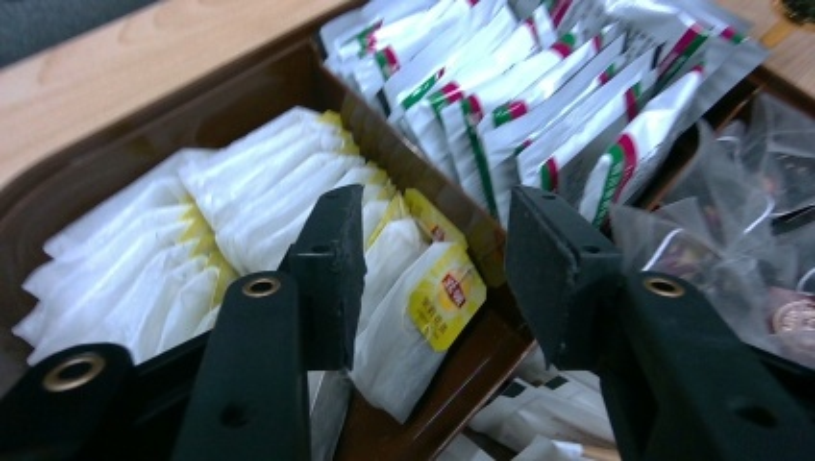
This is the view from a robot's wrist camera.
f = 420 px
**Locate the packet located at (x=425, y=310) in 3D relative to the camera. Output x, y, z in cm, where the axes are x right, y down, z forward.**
(0.6, 2.6, 13.6)

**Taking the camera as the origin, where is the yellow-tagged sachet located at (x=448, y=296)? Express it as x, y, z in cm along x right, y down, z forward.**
(1.4, 2.2, 14.0)

